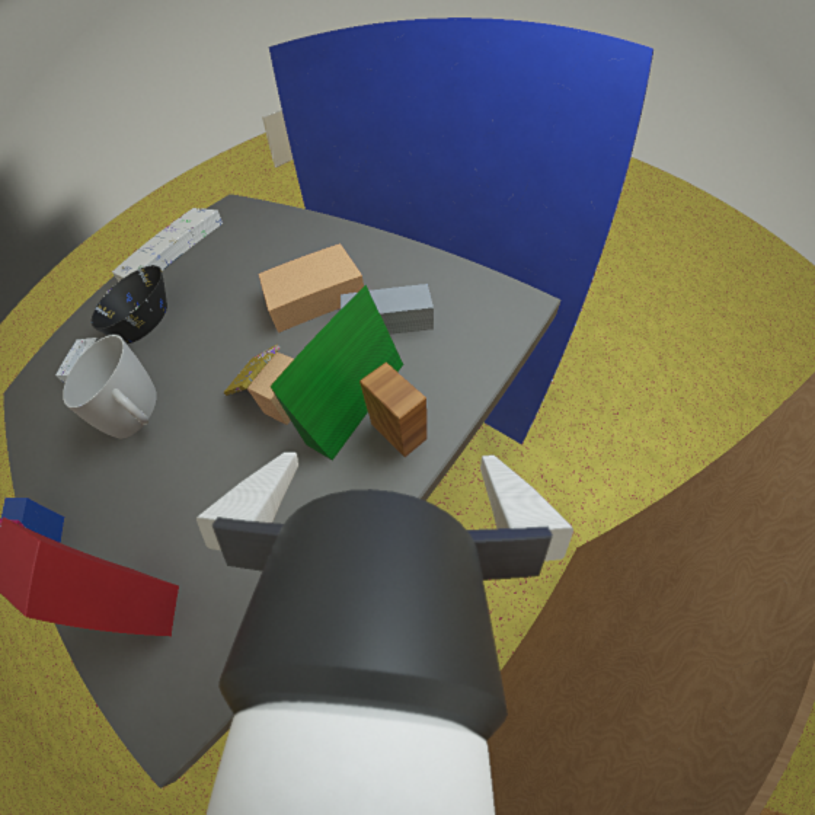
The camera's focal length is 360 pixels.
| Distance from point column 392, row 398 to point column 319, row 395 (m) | 0.062 meters |
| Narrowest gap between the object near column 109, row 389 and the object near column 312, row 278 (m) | 0.164 meters |
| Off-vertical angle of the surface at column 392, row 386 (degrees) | 90° |
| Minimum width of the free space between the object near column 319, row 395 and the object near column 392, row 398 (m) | 0.010 meters |
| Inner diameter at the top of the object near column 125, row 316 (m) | 0.132 meters |
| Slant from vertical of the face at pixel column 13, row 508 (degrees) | 90° |
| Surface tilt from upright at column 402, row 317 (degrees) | 2° |
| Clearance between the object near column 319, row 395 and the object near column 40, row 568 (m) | 0.179 meters |
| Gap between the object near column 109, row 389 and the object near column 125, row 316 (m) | 0.063 meters |
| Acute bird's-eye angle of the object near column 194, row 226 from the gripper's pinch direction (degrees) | 60° |
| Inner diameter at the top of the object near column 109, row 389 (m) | 0.095 meters |
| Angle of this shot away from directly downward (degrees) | 32° |
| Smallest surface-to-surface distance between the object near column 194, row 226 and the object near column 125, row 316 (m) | 0.039 meters |
